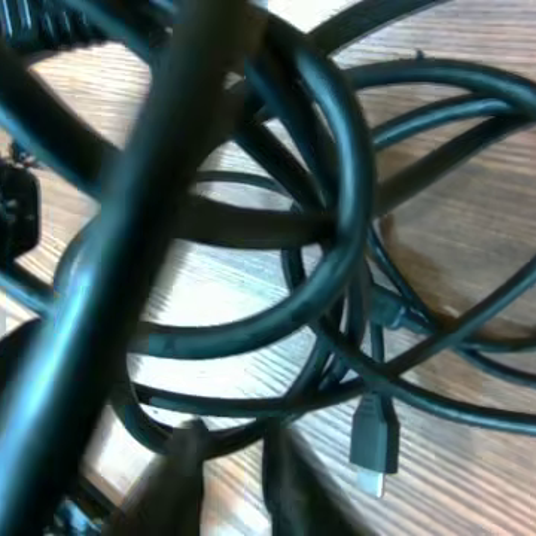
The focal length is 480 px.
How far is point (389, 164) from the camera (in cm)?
20.8
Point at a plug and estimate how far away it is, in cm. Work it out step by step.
Pixel: (374, 432)
Edges: (352, 445), (398, 445)
Size in pixels = 398 - 352 = 46 px
Actual size ≈ 1.9 cm
Distance from the camera = focal length × actual size / size in pixels = 480 × 1.9 / 46 = 19.8 cm
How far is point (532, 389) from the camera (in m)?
0.192
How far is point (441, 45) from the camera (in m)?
0.186
